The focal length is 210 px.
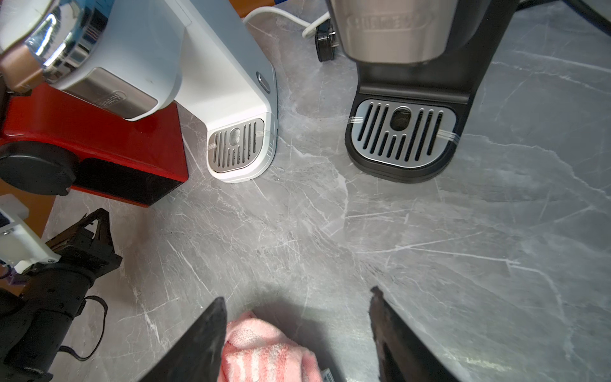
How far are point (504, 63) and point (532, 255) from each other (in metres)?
0.19

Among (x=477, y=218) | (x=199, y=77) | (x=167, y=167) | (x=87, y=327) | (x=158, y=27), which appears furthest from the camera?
(x=87, y=327)

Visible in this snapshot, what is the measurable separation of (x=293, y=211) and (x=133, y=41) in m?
0.22

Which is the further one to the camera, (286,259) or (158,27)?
(286,259)

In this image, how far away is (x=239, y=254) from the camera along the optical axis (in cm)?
30.2

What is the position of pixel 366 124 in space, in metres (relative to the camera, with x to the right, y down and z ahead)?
(0.081, -0.069, 0.256)

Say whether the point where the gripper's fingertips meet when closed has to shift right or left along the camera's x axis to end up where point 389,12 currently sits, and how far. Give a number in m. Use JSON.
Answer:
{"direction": "right", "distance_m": 0.037}

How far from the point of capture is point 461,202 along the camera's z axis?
0.719 ft

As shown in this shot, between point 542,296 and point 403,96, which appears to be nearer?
point 542,296

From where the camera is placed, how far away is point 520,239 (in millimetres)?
195

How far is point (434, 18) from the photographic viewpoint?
0.282ft

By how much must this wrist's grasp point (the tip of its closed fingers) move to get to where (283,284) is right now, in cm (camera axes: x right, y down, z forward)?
(-1.9, 6.3, 17.2)

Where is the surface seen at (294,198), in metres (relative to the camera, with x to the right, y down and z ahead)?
(-0.005, 0.015, 0.293)

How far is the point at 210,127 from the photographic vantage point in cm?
35.5

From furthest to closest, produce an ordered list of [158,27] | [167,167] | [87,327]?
[87,327]
[167,167]
[158,27]

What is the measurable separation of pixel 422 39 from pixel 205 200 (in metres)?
0.34

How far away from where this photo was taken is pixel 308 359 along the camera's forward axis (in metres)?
0.20

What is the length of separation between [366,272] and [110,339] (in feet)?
1.41

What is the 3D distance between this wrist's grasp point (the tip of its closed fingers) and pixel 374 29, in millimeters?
124

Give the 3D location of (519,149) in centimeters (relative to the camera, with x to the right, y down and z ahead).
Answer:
(21.9, -3.4, 21.2)

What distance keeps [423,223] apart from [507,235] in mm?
68

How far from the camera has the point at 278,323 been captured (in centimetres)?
25.7

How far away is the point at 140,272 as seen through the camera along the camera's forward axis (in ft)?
1.20

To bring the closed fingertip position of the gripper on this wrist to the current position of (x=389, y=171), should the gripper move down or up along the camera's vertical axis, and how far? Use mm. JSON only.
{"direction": "up", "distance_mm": 66}

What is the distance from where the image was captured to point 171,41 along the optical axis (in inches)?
7.58

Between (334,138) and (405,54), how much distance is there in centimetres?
18.8

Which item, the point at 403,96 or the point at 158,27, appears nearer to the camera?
the point at 158,27
